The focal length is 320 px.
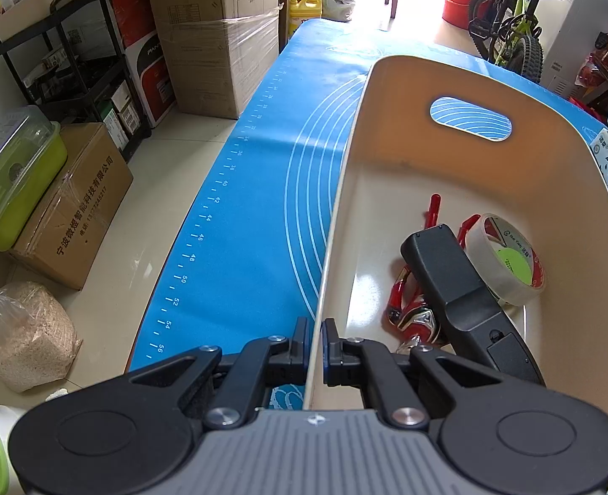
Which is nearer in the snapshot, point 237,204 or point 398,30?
point 237,204

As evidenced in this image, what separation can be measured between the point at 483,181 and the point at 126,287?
788 millimetres

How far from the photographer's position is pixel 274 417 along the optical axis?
0.059 meters

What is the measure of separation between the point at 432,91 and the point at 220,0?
701 millimetres

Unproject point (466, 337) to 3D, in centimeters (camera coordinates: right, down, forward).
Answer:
(10.6, 5.9, 18.2)

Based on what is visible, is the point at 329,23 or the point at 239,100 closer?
the point at 329,23

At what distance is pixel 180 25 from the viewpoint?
2.236ft

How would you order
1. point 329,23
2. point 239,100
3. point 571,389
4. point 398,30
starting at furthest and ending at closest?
1. point 398,30
2. point 239,100
3. point 329,23
4. point 571,389

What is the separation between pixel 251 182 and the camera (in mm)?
290

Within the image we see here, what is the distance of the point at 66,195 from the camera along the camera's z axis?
593mm

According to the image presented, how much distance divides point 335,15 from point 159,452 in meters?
1.793

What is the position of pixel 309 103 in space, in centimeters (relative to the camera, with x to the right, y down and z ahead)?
(0.5, -17.1, 34.7)

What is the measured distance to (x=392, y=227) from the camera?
0.267 m

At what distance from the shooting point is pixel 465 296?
195mm

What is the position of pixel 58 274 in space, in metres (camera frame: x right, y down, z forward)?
(-0.613, 0.066, 0.608)

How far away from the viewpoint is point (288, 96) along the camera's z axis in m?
0.353

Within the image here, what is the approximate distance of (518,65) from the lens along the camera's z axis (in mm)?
553

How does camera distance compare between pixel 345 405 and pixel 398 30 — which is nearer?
pixel 345 405

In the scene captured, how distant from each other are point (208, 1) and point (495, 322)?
35.13 inches

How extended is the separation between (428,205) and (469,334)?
0.138m

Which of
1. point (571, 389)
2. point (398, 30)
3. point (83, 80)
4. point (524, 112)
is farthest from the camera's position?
point (398, 30)

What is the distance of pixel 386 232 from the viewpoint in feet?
0.870

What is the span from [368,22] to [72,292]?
1.862 metres
